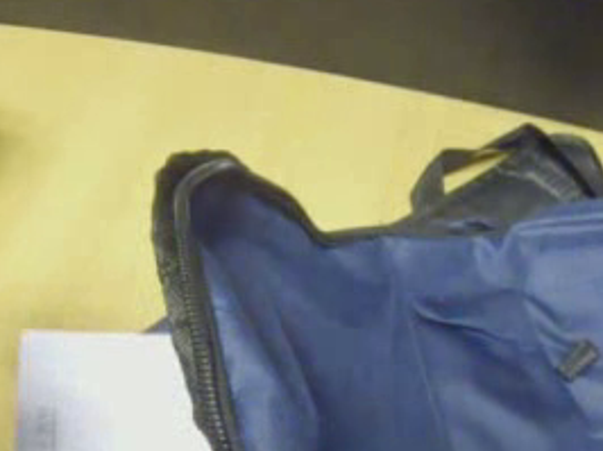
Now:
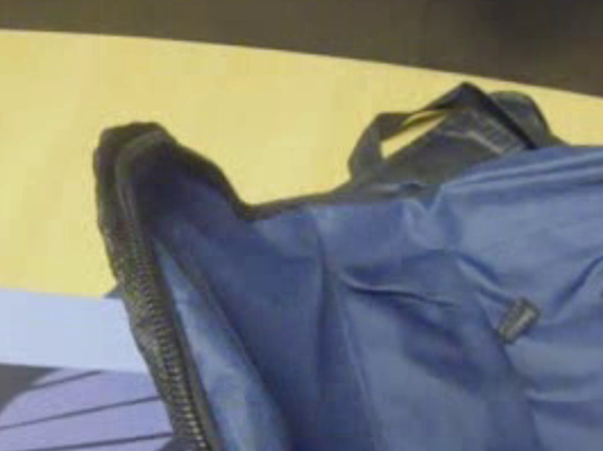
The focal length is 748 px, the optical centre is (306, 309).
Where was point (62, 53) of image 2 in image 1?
[130, 61]
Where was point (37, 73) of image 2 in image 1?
[104, 80]
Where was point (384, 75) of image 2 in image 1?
[446, 109]
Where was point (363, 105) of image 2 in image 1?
[426, 138]
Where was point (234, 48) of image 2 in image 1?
[301, 70]
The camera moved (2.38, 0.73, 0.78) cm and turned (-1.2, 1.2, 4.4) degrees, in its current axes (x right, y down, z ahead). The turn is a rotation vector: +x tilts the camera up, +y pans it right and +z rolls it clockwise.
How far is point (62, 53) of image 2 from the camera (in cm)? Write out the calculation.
Match in image 1: (130, 61)
Lens distortion: too large to triangulate
Estimated depth ≈ 56.0 cm
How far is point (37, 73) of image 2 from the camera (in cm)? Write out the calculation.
Match in image 1: (104, 80)
Lens distortion: too large to triangulate
Estimated depth ≈ 54.7 cm
